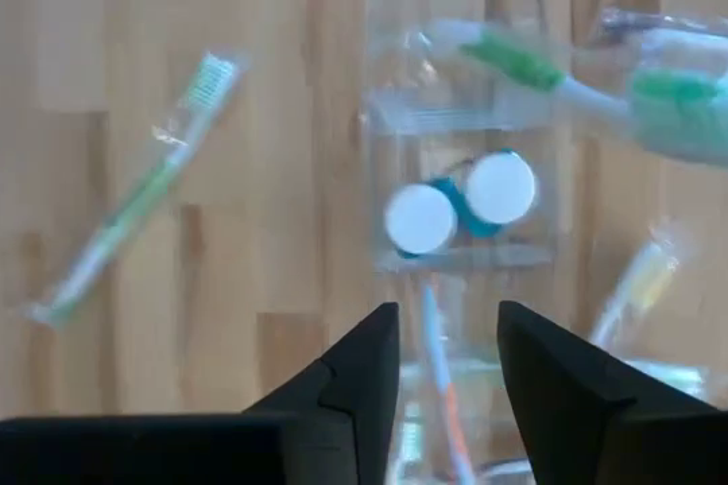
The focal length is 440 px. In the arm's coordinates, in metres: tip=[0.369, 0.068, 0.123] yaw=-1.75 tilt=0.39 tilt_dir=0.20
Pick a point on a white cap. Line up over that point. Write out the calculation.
White cap: pixel (421, 220)
Spot straight below the gripper: (469, 277)
Offset right in the image ≈ -0.013 m
Offset up in the image ≈ 0.026 m
Image right, in the arm's axes = (cos(yaw), sin(yaw)) = (cos(-1.75), sin(-1.75)) = (-0.178, -0.984)
Image up, in the arm's axes = (-sin(yaw), cos(yaw)) = (0.984, -0.178)
Move = offset right · image right + offset up · image up = -0.013 · (-0.178, -0.984) + 0.026 · (0.984, -0.178) = (0.028, 0.008) m
Goal = tip + move = (0.369, 0.068) + (0.028, 0.008) = (0.397, 0.076) m
Distance to move = √(0.028² + 0.008²) = 0.029 m
Lined up before the move (within 0.02 m)? 0.029 ≥ 0.02, so no
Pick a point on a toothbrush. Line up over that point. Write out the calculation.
Toothbrush: pixel (217, 76)
Spot straight below the gripper: (469, 277)
Offset right in the image ≈ -0.135 m
Offset up in the image ≈ 0.109 m
Image right, in the arm's axes = (cos(yaw), sin(yaw)) = (cos(-1.75), sin(-1.75)) = (-0.178, -0.984)
Image up, in the arm's axes = (-sin(yaw), cos(yaw)) = (0.984, -0.178)
Move = offset right · image right + offset up · image up = -0.135 · (-0.178, -0.984) + 0.109 · (0.984, -0.178) = (0.131, 0.113) m
Goal = tip + move = (0.369, 0.068) + (0.131, 0.113) = (0.500, 0.181) m
Distance to move = √(0.131² + 0.113²) = 0.173 m
Lined up before the move (within 0.02 m)? 0.173 ≥ 0.02, so no
